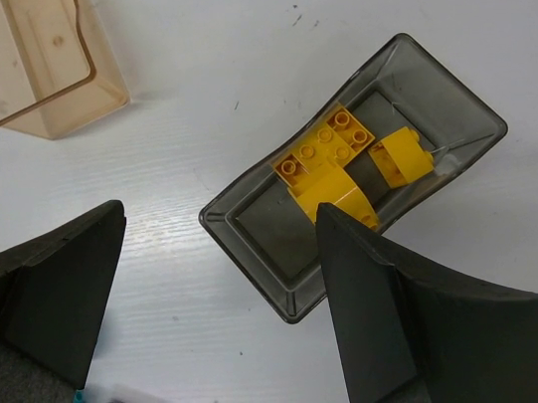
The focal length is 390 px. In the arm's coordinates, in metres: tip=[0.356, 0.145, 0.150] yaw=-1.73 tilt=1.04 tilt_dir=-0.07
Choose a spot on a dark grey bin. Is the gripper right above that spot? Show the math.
Dark grey bin: at (279, 235)
Where the gripper would land: (257, 218)
Gap right in the image ≈ 0.016 m
Gap up in the image ≈ -0.012 m
Image right, in the arm's axes = (cos(yaw), sin(yaw)) = (cos(-1.73), sin(-1.73)) = (-0.159, -0.987)
Image up, in the arm's axes = (-sin(yaw), cos(yaw)) = (0.987, -0.159)
Move = gap right × image right + gap up × image up = 0.016 × (-0.159, -0.987) + (-0.012) × (0.987, -0.159) = (-0.014, -0.014) m
Goal = tip + move = (0.356, 0.145) + (-0.014, -0.014) = (0.342, 0.131) m
Distance to move = √((-0.014)² + (-0.014)²) = 0.01980 m
Lined up (within 0.02 m)? 0.01980 < 0.02, so yes
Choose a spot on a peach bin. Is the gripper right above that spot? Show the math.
Peach bin: at (31, 36)
Where the gripper would land: (257, 218)
Gap right in the image ≈ -0.187 m
Gap up in the image ≈ 0.151 m
Image right, in the arm's axes = (cos(yaw), sin(yaw)) = (cos(-1.73), sin(-1.73)) = (-0.159, -0.987)
Image up, in the arm's axes = (-sin(yaw), cos(yaw)) = (0.987, -0.159)
Move = gap right × image right + gap up × image up = -0.187 × (-0.159, -0.987) + 0.151 × (0.987, -0.159) = (0.179, 0.161) m
Goal = tip + move = (0.356, 0.145) + (0.179, 0.161) = (0.535, 0.306) m
Distance to move = √(0.179² + 0.161²) = 0.241 m
Lined up (within 0.02 m)? 0.241 ≥ 0.02, so no
